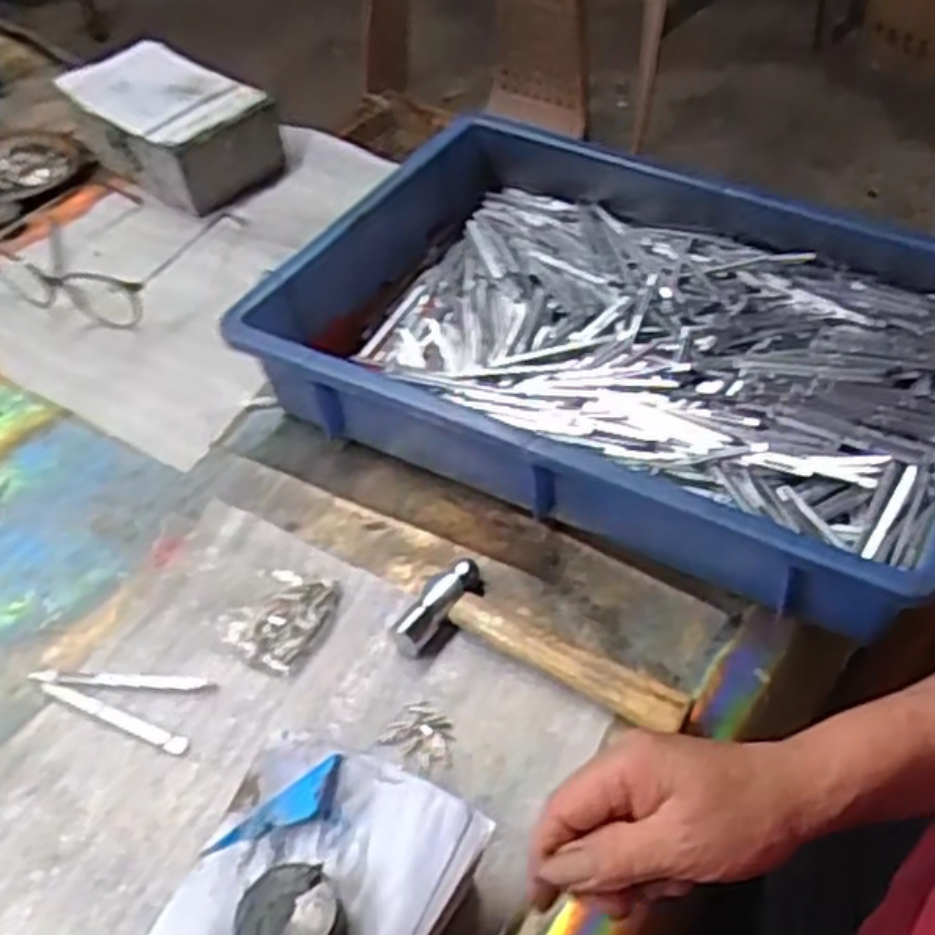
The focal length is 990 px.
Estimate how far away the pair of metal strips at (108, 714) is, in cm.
50.9
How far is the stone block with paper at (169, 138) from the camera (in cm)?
83.6
